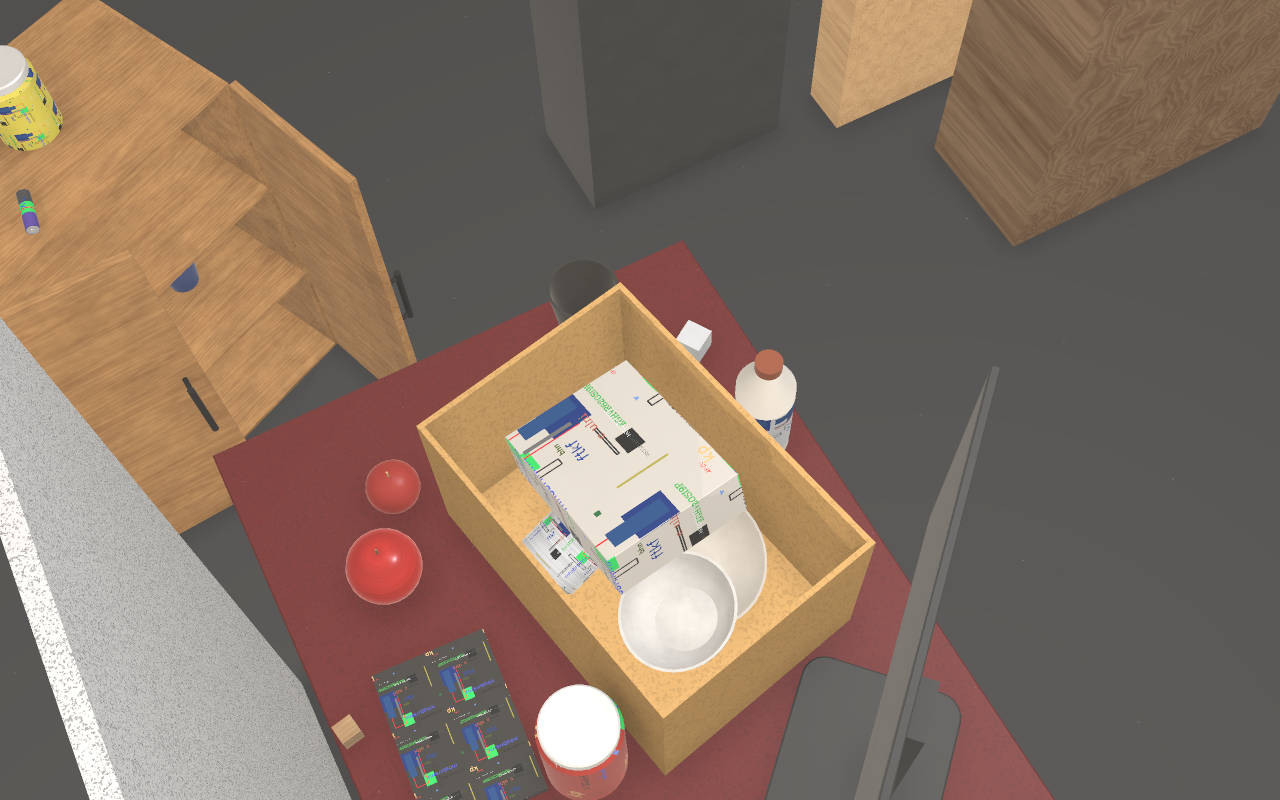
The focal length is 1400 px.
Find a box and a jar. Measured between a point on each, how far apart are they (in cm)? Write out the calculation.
Box: at (626, 475), depth ≈ 135.6 cm
Jar: at (582, 742), depth ≈ 130.9 cm
Difference across the image ≈ 25.1 cm
Depth difference = 135.6 − 130.9 = 4.7 cm
Distance = √(difference across the image² + depth difference²) = √(25.1² + 4.7²) = 25.5 cm
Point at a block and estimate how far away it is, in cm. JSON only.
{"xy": [348, 731], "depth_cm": 143.8}
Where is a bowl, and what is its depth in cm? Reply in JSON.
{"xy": [679, 614], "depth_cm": 141.3}
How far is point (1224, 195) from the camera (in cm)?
272.9
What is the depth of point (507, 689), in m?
1.468
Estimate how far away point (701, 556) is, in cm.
139.5
